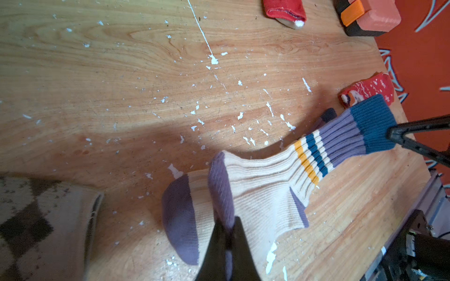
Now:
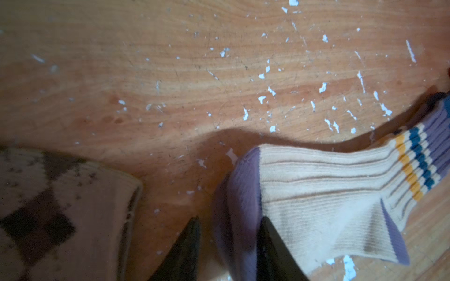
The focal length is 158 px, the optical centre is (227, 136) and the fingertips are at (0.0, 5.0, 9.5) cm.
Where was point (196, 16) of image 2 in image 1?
[142, 78]
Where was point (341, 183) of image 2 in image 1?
[265, 179]
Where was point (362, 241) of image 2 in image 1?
[286, 220]
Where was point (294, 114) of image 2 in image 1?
[219, 135]
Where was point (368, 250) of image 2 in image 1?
[290, 225]
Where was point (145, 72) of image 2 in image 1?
[106, 117]
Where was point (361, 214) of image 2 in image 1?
[282, 200]
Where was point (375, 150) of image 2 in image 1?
[280, 154]
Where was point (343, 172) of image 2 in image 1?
[264, 172]
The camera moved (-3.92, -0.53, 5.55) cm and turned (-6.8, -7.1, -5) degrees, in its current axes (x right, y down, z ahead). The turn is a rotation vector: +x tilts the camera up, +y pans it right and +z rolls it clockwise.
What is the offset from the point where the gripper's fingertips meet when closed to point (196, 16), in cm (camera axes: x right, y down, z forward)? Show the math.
In image 1: (142, 78)
Lens distortion: small
Without the rotation = (142, 78) rotated by (6.8, 7.1, 5) degrees = (168, 53)
Shift in y = 53 - 16 = 37 px
Pixels from centre = 53 - 136 = -83 px
Depth = (focal length * move down - pixels from centre * move ahead) / shift = (158 * (-0.53) - (-83) * 5.55) / 37 = (-83.74 - (-460.65)) / 37 = 376.91 / 37 = 10.2 cm
Right of the camera: about -2.0 cm
Down from the camera: about -7.2 cm
Offset = (right, down, depth) - fingertips = (-2.0, -7.2, 10.2) - (0.0, 5.0, 9.5) = (-2.0, -12.2, 0.7) cm
Between the fingers? no
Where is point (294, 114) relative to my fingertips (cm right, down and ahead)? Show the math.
In image 1: (219, 135)
Lens distortion: small
Without the rotation = (219, 135) rotated by (6.8, 7.1, 5) degrees = (240, 116)
Shift in x = 240 - 294 = -54 px
Pixels from centre = 240 - 227 = 13 px
Depth = (focal length * move right - pixels from centre * move ahead) / shift = (158 * (-3.92) - 13 * 5.55) / (-54) = (-619.36 - 72.15) / (-54) = -691.51 / (-54) = 12.8 cm
Right of the camera = (x - centre x) * depth / focal length = (294 - 227) * 12.8 / 158 = 5.4 cm
Down from the camera = (y - centre y) * depth / focal length = (114 - 136) * 12.8 / 158 = -1.8 cm
Offset = (right, down, depth) - fingertips = (5.4, -1.8, 12.8) - (0.0, 5.0, 9.5) = (5.4, -6.8, 3.3) cm
Between the fingers? no
